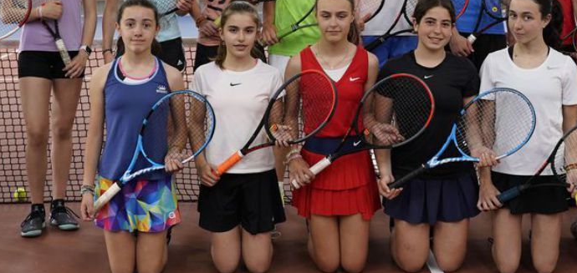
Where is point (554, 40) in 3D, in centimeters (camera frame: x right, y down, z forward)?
(123, -45, 507)

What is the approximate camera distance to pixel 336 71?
4.44 metres

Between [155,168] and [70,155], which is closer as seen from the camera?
[155,168]

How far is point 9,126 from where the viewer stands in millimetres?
8427

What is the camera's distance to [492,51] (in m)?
5.09

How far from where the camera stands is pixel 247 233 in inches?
178

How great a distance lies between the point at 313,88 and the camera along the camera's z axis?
439cm

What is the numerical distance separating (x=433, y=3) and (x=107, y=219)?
5.06 ft

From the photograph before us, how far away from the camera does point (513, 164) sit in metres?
4.40

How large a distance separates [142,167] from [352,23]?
1.04m

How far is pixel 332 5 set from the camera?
4318 millimetres

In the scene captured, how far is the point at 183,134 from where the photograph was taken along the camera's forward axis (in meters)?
4.37

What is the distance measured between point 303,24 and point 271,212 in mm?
962

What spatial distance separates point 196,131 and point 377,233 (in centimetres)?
114

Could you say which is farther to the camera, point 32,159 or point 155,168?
point 32,159

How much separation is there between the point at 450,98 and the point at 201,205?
3.60 feet

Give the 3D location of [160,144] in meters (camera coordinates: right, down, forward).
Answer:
(-0.50, 0.03, 4.36)

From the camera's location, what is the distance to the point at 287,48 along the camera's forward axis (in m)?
5.02

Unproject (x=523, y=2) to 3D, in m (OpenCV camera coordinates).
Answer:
(0.92, -0.53, 4.30)

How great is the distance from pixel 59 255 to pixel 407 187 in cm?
153
